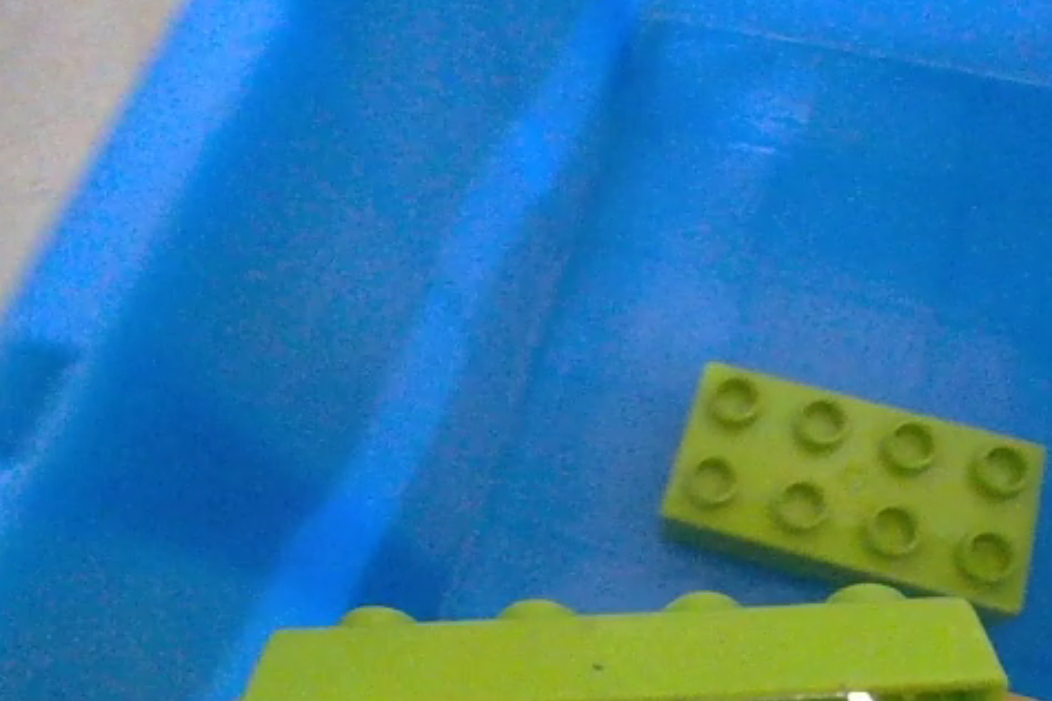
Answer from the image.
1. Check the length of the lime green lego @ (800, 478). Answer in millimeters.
Roughly 71 mm at its longest.
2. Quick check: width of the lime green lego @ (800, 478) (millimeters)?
Close to 36 mm.
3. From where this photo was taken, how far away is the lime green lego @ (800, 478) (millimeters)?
That's 174 mm.
